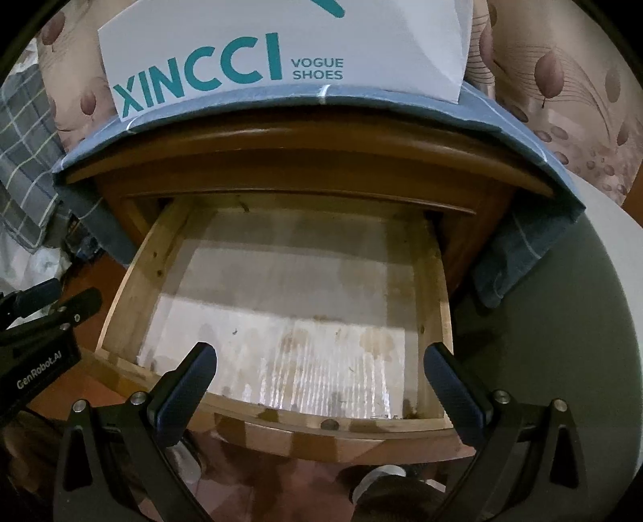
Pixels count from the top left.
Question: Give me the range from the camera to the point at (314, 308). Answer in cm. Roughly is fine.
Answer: Looks like 28 cm.

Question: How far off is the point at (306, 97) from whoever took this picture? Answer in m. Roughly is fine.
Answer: Maybe 0.09 m.

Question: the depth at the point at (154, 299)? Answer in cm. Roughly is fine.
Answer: Around 27 cm.

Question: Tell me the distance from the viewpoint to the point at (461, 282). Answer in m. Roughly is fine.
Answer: It's 0.26 m away.

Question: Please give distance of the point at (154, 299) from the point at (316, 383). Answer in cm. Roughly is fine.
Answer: Somewhere around 23 cm.

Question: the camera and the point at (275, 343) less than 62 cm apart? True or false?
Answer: true

